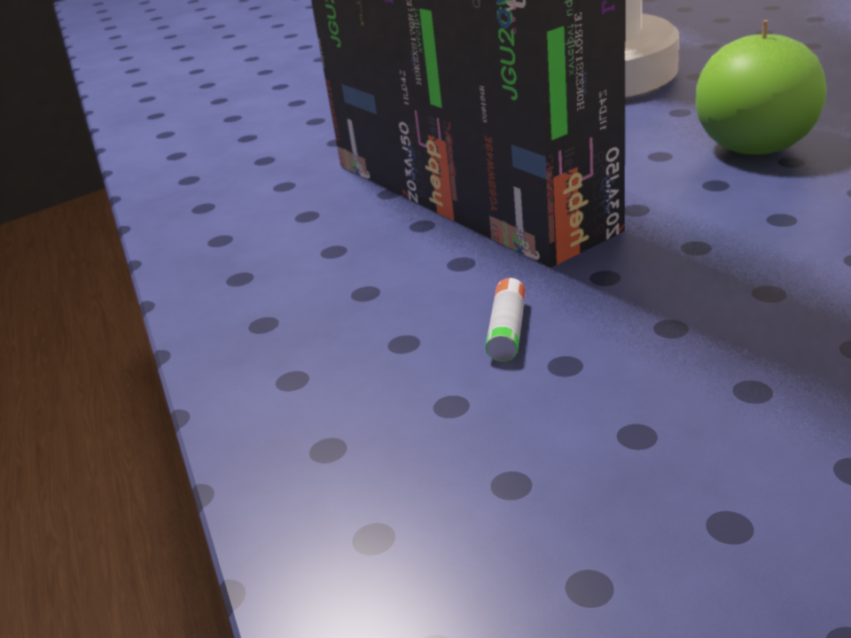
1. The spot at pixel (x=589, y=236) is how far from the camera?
around 47.2 centimetres
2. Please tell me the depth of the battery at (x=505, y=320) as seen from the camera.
around 40.2 centimetres
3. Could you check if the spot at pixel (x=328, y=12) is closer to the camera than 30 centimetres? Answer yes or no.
no
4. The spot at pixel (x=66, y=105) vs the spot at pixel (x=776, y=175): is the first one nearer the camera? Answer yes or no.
no
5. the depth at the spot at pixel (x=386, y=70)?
around 51.6 centimetres
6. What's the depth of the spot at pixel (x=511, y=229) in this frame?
around 47.8 centimetres
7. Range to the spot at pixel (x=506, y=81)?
around 43.2 centimetres
